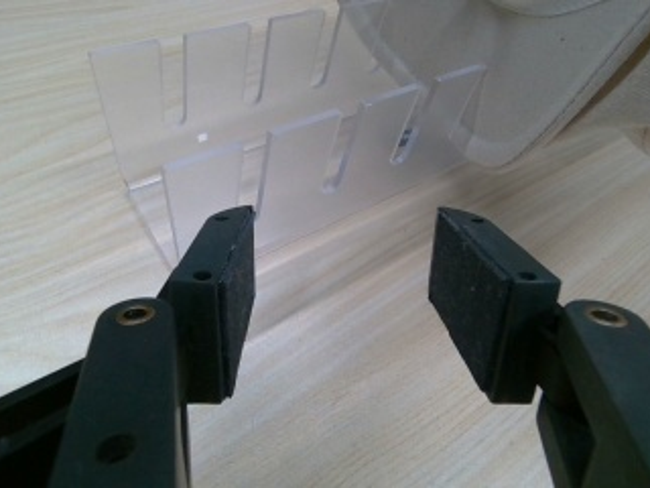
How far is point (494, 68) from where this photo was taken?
0.186m

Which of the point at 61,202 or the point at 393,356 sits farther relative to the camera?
the point at 61,202

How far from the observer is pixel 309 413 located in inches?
6.31

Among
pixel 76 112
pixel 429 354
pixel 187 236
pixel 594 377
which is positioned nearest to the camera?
pixel 594 377

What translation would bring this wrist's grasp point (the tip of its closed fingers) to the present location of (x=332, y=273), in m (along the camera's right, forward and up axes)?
(-0.004, 0.088, -0.011)

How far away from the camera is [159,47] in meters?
0.177

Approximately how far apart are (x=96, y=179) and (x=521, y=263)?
7.91 inches

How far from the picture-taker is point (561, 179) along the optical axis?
0.859 feet

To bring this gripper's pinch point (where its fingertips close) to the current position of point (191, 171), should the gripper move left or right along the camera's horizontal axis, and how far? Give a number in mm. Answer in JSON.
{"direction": "left", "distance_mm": 50}

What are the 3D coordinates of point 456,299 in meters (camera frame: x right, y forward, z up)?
(0.030, 0.100, -0.013)

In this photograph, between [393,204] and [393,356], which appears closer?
[393,356]

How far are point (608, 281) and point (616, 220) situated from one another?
0.048 metres

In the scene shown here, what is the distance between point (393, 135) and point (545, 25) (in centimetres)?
6.7

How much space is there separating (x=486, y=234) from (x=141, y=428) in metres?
0.076

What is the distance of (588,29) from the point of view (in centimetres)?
14.4

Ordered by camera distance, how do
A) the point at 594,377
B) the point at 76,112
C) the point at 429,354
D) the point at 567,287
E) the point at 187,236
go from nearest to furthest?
the point at 594,377 < the point at 187,236 < the point at 429,354 < the point at 567,287 < the point at 76,112

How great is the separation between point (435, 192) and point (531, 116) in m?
0.076

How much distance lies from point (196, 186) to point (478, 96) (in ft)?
0.432

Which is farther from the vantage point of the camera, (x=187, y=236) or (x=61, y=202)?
(x=61, y=202)

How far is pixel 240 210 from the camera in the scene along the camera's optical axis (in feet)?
0.371

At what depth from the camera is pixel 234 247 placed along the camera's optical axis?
91mm

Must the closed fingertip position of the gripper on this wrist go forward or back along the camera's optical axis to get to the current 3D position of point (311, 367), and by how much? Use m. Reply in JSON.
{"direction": "forward", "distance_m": 0.060}

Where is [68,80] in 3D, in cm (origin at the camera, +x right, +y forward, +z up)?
(-15.3, 25.7, 9.7)

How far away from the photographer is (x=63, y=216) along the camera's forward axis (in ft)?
0.650

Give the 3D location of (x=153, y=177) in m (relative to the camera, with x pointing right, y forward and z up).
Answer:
(-0.086, 0.219, 0.033)

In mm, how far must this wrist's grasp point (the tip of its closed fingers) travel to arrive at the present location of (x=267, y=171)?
61

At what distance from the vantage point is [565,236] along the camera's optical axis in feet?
0.764
